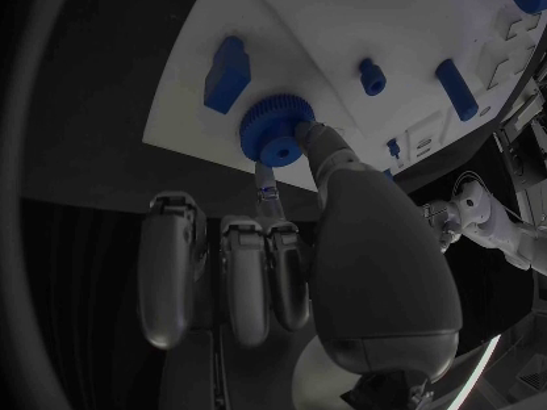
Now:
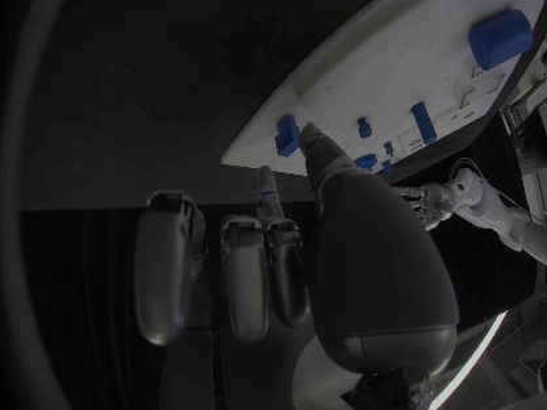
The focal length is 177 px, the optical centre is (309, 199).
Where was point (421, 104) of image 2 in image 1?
[450, 62]
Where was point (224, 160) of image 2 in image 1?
[148, 139]
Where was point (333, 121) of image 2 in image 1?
[316, 55]
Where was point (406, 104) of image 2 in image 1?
[432, 62]
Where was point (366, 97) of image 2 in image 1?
[376, 11]
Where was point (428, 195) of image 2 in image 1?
[432, 214]
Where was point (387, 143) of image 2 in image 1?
[391, 141]
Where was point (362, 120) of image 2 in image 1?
[367, 65]
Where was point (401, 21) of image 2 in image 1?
out of view
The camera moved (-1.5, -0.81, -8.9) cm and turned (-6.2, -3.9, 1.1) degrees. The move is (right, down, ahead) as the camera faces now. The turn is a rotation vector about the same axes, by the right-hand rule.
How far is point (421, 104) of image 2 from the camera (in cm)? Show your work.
In image 1: (450, 62)
Lens distortion: too large to triangulate
Depth by eye ≈ 16.5 cm
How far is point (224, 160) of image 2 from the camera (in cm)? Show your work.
In image 1: (148, 139)
Lens distortion: too large to triangulate
Depth by eye ≈ 18.7 cm
